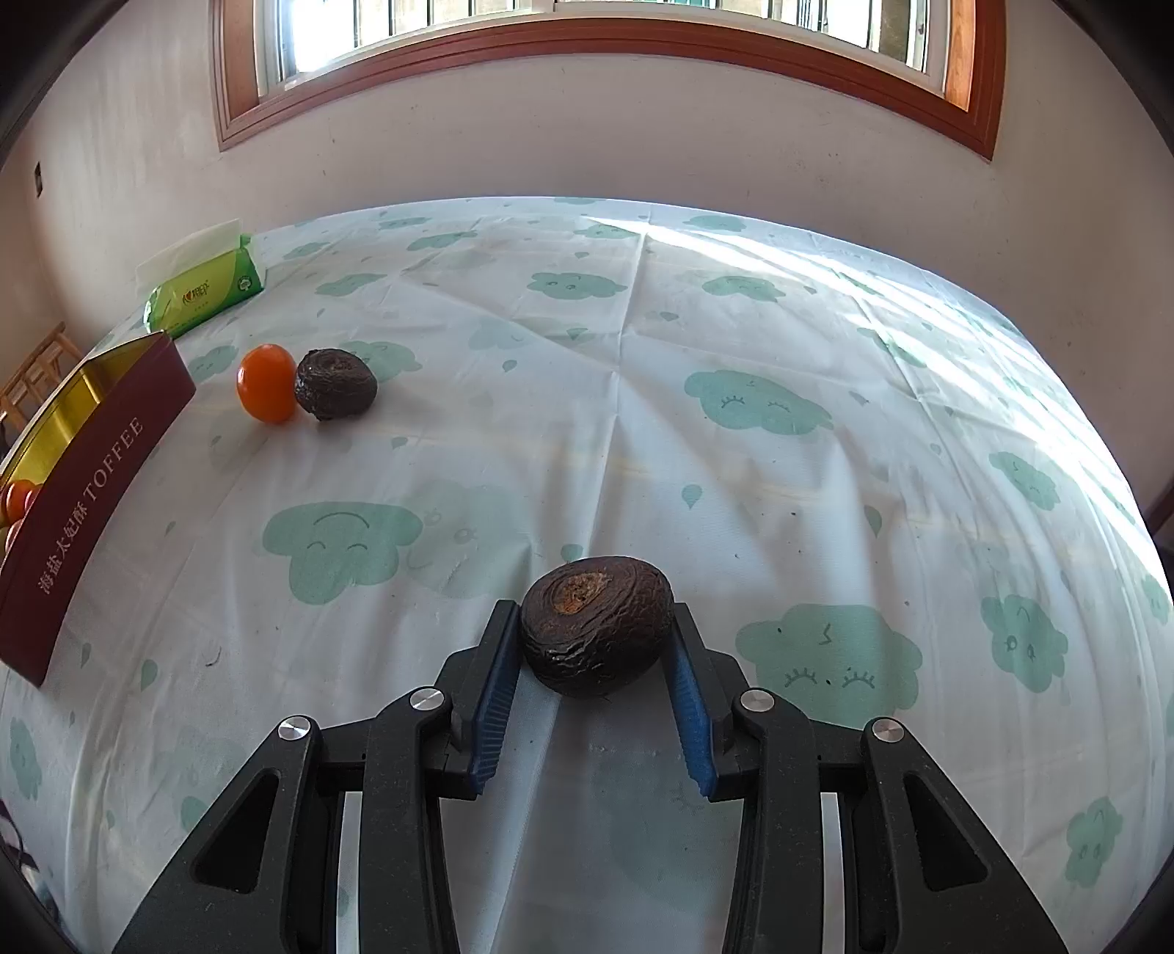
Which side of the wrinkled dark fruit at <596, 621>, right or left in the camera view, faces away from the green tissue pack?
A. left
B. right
B.
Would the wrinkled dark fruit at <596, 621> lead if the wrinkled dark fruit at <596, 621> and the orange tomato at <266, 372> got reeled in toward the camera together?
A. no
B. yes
B.
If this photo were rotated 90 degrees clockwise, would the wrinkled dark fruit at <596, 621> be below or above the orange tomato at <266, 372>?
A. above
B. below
B.
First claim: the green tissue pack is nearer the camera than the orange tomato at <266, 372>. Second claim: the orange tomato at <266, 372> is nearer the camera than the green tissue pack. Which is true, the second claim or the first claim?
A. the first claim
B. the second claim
B.
